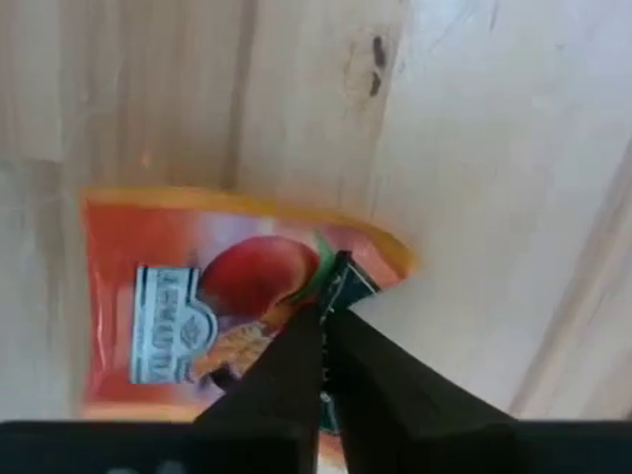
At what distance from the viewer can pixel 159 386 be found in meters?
0.103

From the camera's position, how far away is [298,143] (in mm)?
88

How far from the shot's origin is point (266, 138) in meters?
0.088

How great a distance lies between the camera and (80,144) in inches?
3.36

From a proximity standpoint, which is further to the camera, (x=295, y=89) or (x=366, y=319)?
(x=366, y=319)

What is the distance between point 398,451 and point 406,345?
50 millimetres

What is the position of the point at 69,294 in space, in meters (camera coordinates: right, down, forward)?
(-0.054, 0.013, 0.099)

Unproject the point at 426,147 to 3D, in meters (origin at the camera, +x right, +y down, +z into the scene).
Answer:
(0.020, -0.017, 0.090)

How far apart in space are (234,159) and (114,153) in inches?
0.90

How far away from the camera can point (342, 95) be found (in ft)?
0.280

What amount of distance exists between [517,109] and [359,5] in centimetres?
3.4

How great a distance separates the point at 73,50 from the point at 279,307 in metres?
0.062

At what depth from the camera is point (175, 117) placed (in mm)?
85

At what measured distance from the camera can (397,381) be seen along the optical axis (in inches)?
2.78

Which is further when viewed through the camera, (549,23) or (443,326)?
(443,326)

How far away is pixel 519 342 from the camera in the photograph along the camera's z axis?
0.111 meters

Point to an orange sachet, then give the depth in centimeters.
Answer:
[182, 311], 9.5 centimeters
